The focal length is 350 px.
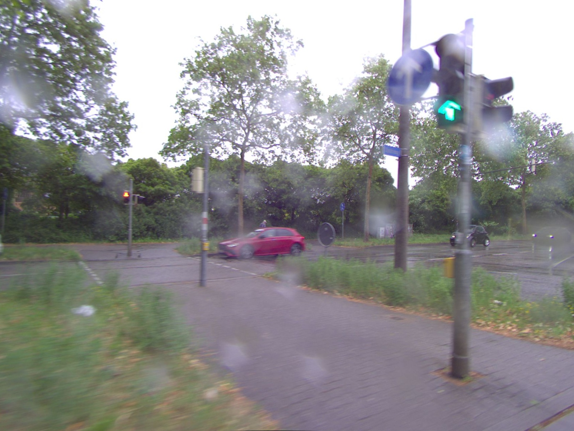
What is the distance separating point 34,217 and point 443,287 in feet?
84.0

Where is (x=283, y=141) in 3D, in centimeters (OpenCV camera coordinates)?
(-23, -394, 1962)

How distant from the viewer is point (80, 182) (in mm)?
19846

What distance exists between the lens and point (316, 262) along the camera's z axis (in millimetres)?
9598

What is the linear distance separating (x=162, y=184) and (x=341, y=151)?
1344cm

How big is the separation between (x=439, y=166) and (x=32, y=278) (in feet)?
102

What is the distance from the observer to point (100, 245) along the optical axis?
696 inches

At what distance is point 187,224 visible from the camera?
80.3 feet

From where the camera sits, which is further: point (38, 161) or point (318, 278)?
point (38, 161)

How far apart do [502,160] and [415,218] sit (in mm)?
9795

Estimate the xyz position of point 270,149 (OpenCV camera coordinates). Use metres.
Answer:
(-1.02, -3.79, 21.12)

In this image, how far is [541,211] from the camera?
5008 centimetres

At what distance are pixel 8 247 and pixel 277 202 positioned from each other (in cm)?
2069

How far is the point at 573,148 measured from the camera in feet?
119

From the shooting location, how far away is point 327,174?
93.1ft

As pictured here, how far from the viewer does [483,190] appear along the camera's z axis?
1536 inches

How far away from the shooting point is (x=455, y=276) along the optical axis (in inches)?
140

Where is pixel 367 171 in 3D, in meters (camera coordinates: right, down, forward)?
(5.81, -3.06, 25.65)

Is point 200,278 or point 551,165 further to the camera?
point 551,165

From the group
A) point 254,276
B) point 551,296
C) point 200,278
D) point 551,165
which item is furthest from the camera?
point 551,165

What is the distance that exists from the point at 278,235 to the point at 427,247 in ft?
51.8

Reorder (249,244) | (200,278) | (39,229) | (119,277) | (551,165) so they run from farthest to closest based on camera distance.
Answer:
1. (551,165)
2. (39,229)
3. (249,244)
4. (200,278)
5. (119,277)

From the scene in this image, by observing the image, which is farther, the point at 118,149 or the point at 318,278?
the point at 118,149
